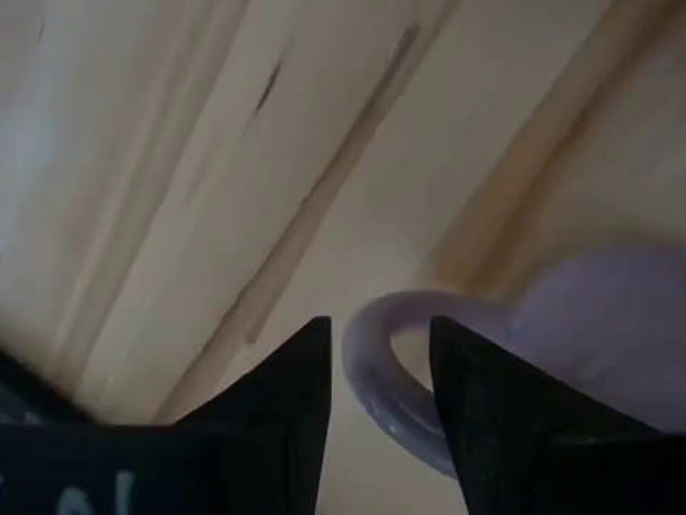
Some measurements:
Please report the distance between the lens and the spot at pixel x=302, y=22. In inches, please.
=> 6.8 in
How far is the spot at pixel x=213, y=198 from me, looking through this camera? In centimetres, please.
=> 20.3 cm
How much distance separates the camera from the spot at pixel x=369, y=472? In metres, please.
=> 0.217 m
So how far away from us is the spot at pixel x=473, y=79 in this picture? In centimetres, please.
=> 16.2 cm
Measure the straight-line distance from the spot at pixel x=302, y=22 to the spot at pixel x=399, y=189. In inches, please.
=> 2.8 in
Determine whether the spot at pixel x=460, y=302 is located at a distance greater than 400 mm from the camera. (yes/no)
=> no
